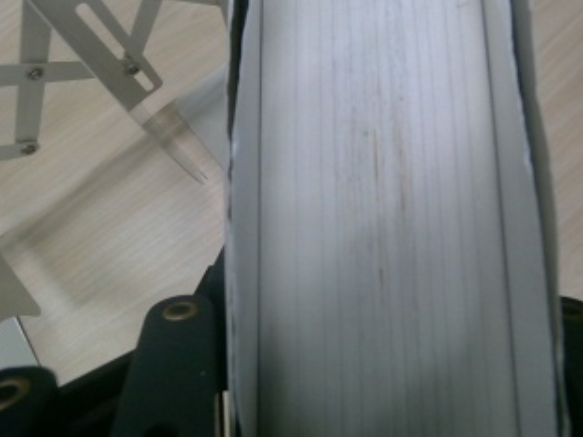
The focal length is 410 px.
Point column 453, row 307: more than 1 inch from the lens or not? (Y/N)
Y.
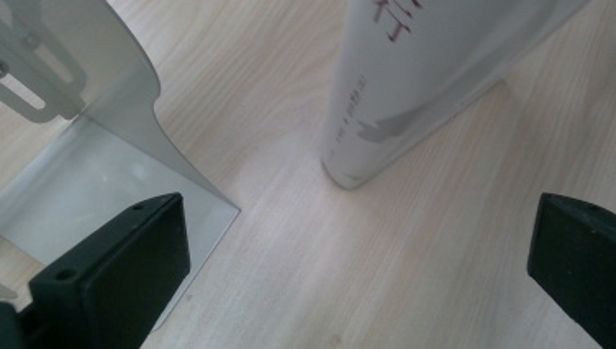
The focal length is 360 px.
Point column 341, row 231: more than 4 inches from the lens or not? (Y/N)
Y.
